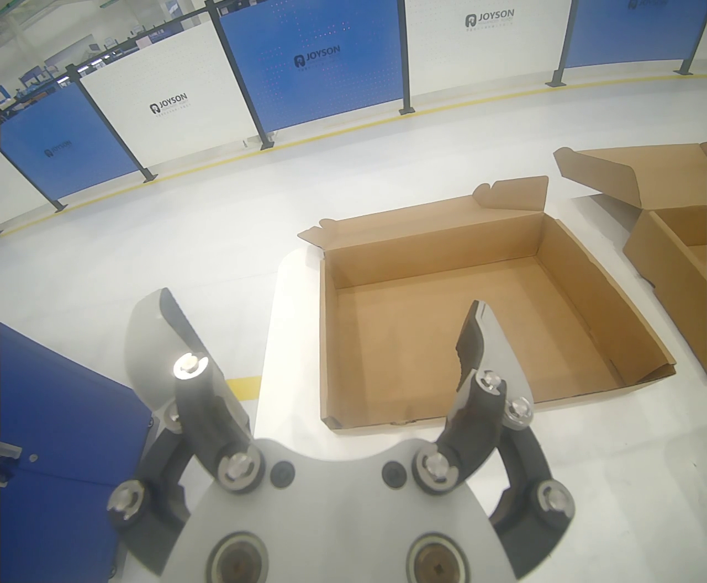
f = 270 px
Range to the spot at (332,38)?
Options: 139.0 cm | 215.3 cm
215.3 cm
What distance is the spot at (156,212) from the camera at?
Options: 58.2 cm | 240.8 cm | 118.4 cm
240.8 cm
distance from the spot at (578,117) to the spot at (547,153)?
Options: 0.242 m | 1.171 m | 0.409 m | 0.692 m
0.692 m
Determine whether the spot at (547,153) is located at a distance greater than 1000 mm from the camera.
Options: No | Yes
Yes
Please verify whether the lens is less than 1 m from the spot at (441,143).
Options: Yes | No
No
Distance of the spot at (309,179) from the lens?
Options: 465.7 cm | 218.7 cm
218.7 cm
